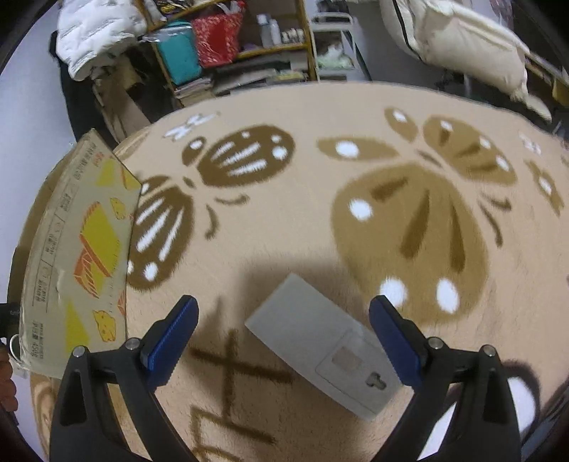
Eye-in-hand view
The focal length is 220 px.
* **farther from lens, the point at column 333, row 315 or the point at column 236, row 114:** The point at column 236, row 114
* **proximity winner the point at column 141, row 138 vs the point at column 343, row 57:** The point at column 141, row 138
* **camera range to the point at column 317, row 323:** 12.8 centimeters
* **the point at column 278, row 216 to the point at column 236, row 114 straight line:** 22.3 centimeters
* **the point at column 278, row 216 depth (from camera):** 19.0 centimeters
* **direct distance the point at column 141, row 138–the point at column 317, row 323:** 51.4 centimeters
